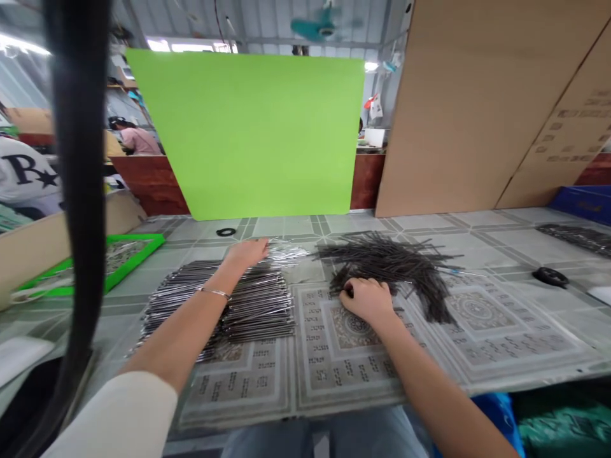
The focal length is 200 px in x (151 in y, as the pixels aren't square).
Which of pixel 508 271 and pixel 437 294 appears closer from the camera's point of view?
pixel 437 294

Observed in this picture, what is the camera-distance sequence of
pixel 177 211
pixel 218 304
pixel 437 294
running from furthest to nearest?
pixel 177 211
pixel 437 294
pixel 218 304

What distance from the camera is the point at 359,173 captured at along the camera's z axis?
2.449ft

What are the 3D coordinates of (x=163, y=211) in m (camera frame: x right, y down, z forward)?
(-0.555, -0.093, 0.822)

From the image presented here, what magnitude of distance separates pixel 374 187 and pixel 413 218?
0.237 metres

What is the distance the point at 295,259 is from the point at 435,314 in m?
0.350

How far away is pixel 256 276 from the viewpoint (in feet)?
1.599

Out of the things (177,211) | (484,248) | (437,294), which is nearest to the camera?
(437,294)

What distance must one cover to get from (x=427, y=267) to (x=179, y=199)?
0.866 m

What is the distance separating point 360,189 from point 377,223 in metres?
0.192

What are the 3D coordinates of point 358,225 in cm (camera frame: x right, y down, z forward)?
(20.5, -1.9, 74.4)

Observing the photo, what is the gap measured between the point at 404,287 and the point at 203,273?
46.5 cm

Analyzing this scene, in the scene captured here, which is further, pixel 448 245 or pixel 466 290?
pixel 448 245

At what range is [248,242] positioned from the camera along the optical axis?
459mm

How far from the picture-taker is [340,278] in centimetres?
47.2

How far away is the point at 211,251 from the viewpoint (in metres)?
0.606

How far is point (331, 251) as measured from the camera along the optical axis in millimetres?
567

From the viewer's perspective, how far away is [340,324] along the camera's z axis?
36.9 centimetres

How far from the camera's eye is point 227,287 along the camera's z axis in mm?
345

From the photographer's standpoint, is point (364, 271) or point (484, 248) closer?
point (364, 271)

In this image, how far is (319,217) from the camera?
0.808 m

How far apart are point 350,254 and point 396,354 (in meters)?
0.311

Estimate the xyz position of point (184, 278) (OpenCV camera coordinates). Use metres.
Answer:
(-0.265, 0.145, 0.455)
